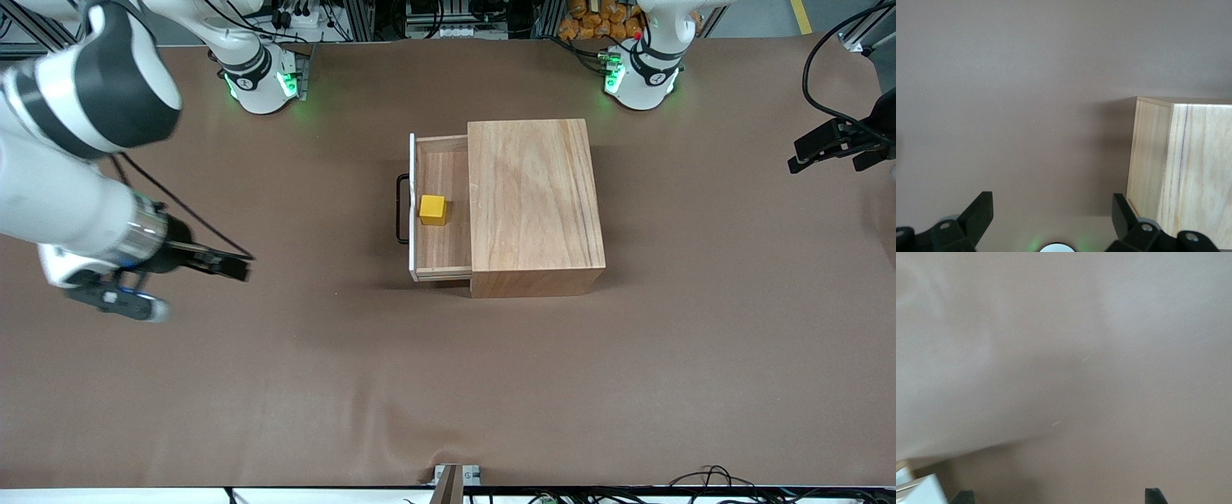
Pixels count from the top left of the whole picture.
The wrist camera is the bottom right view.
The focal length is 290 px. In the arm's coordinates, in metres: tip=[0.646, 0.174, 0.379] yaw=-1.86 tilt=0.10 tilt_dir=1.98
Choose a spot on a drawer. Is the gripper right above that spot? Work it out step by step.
Drawer: at (917, 503)
Going straight down, the gripper lands at: (1087, 382)
Gap right in the picture ≈ -0.245 m
Gap up in the picture ≈ -0.151 m
Picture right, in the arm's axes = (cos(yaw), sin(yaw)) = (cos(-1.86), sin(-1.86)) = (-0.285, -0.958)
Picture up, in the arm's axes = (-sin(yaw), cos(yaw)) = (0.958, -0.285)
Move = gap right × picture right + gap up × picture up = -0.245 × (-0.285, -0.958) + (-0.151) × (0.958, -0.285) = (-0.075, 0.278) m
Goal = tip + move = (0.646, 0.174) + (-0.075, 0.278) = (0.571, 0.452) m
Length of the move = √((-0.075)² + 0.278²) = 0.288 m
Lined up (within 0.02 m)? 0.288 ≥ 0.02, so no
